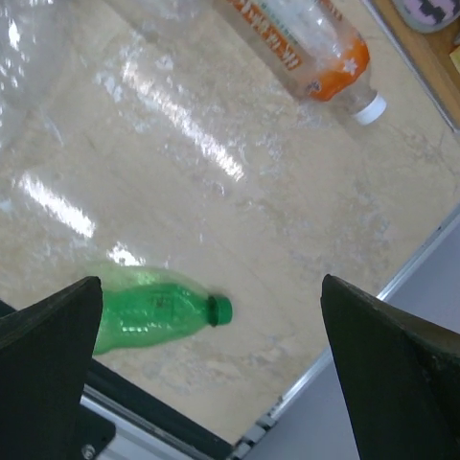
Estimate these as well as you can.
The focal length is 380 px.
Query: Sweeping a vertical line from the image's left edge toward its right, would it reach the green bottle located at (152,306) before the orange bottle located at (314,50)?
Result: Yes.
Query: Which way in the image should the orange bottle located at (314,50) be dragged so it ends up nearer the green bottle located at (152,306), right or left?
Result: Left.
